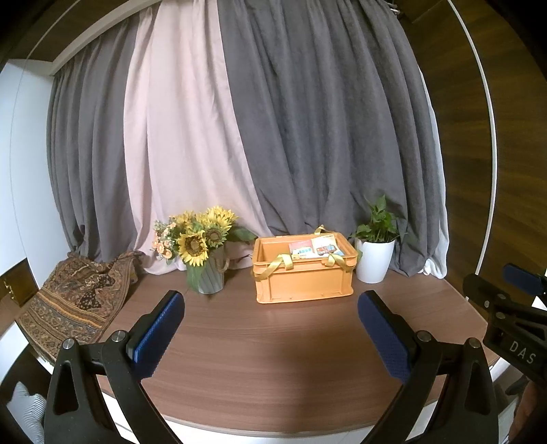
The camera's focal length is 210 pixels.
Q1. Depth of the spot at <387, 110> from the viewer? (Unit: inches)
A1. It's about 20.1 in away.

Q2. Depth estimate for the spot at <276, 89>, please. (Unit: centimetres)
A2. Roughly 55.6 cm from the viewpoint.

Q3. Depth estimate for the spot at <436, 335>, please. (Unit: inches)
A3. Maybe 14.2 in.

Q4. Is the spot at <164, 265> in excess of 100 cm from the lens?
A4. No

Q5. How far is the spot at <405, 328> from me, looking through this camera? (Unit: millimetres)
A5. Somewhere near 68 mm.

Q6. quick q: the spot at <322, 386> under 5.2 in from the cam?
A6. No

